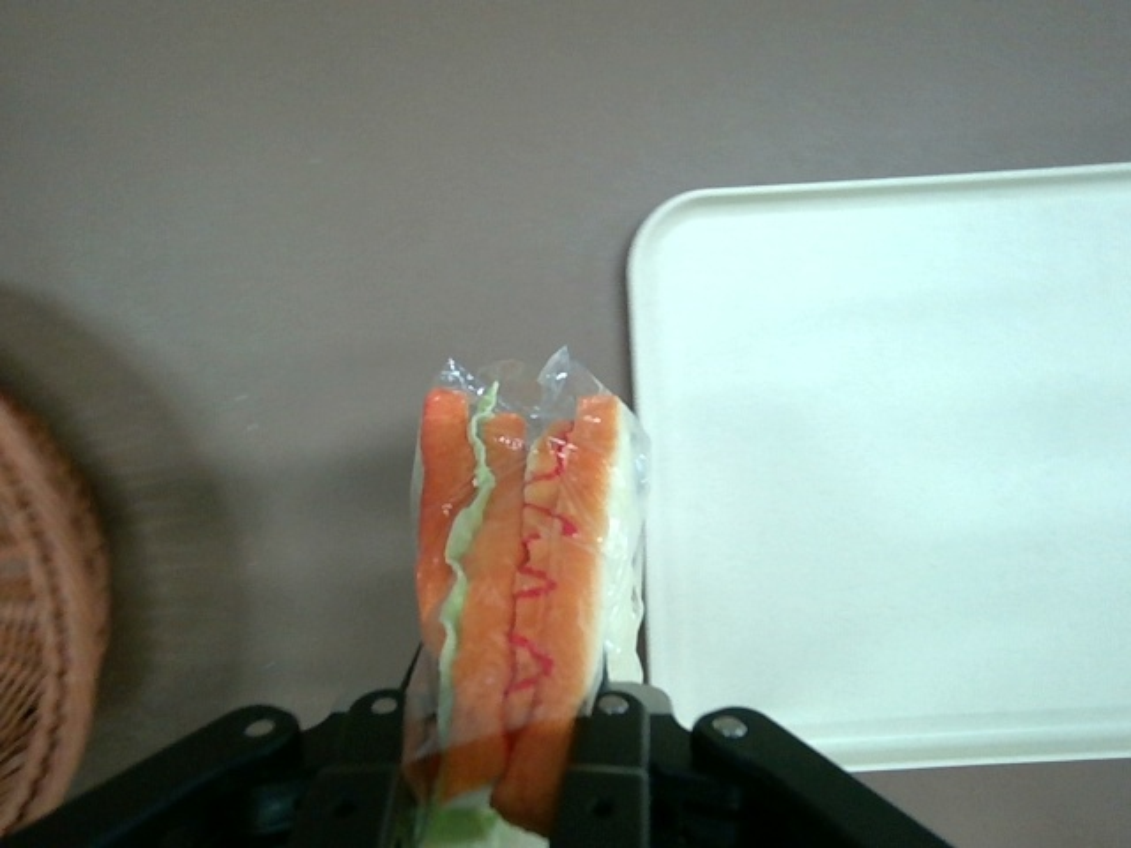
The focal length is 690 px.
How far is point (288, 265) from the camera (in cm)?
30.3
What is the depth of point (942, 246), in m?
0.298
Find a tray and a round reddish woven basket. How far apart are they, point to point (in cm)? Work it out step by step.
Tray: pixel (880, 366), depth ≈ 30.4 cm
Round reddish woven basket: pixel (53, 548), depth ≈ 25.6 cm
Difference across the image ≈ 34.0 cm
Depth difference = 30.4 - 25.6 = 4.8 cm
Distance = √(difference across the image² + depth difference²) = √(34.0² + 4.8²) = 34.3 cm
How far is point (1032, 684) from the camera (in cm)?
32.0
